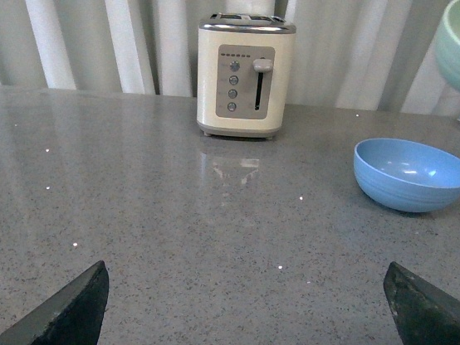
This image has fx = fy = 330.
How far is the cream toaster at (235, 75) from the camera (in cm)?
53.5
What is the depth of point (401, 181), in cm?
36.1
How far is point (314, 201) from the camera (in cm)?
42.8
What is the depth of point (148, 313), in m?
0.27
